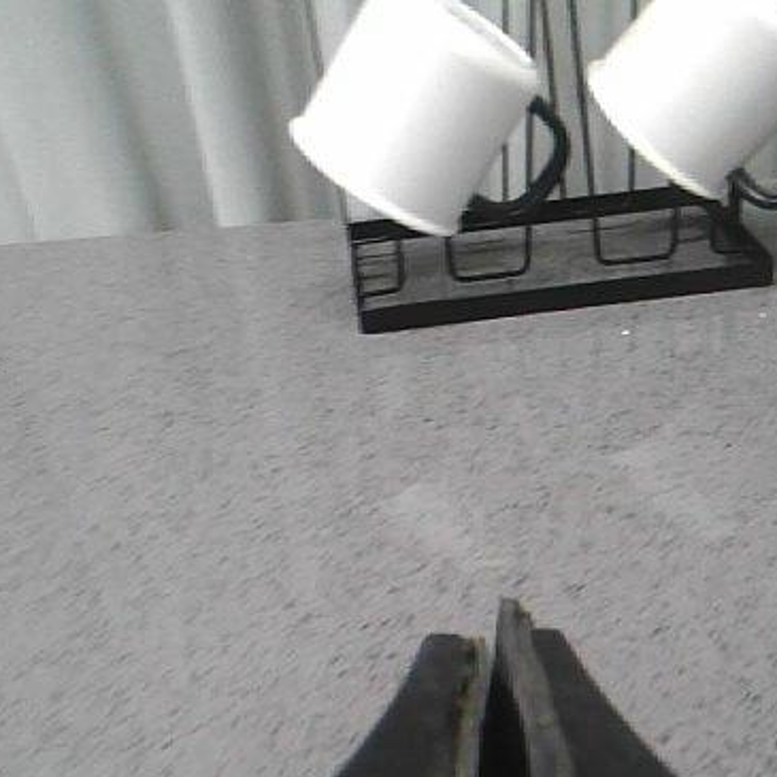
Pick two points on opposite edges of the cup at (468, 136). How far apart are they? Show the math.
Physical size ~ 12.4 cm
Opposite edges: (335, 54), (550, 187)
Size in the image = sqrt((550 - 335)**2 + (187 - 54)**2) = 253 px
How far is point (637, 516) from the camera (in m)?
0.404
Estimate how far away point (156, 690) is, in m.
0.344
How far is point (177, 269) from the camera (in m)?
0.647
